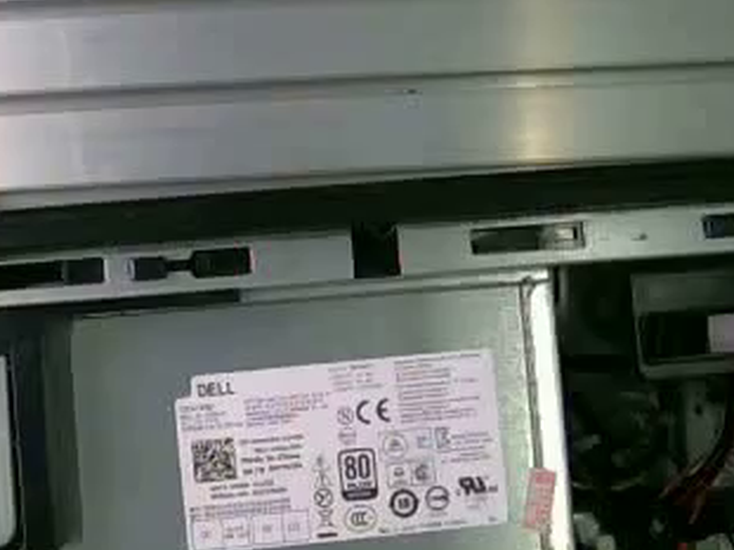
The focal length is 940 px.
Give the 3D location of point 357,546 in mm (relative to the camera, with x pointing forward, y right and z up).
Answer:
(221, -2, -65)

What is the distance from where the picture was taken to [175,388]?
217 mm

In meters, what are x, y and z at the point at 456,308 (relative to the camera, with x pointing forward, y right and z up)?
(0.229, 0.021, -0.008)

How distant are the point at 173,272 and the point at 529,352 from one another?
88 mm

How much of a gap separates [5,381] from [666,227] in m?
0.157

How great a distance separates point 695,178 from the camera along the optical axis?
232 mm

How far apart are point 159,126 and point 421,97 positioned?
109 mm

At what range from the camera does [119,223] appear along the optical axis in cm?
20.8

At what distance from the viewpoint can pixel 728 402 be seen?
379 millimetres

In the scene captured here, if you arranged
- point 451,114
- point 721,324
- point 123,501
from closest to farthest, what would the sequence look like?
point 123,501
point 721,324
point 451,114

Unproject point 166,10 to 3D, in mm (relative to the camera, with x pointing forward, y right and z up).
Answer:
(385, -83, 109)

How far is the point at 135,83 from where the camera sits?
38.0cm

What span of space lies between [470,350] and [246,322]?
5.4 centimetres

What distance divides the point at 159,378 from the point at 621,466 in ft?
0.718

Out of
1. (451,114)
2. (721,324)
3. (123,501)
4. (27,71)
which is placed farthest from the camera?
(451,114)

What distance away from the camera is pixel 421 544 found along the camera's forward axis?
8.81 inches

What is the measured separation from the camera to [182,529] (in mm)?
215

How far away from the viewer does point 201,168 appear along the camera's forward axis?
381mm

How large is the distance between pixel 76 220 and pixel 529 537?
131 millimetres

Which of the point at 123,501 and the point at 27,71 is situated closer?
the point at 123,501

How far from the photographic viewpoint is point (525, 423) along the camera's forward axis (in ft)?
0.755

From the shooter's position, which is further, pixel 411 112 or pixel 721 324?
pixel 411 112

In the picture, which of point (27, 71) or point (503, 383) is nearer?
point (503, 383)
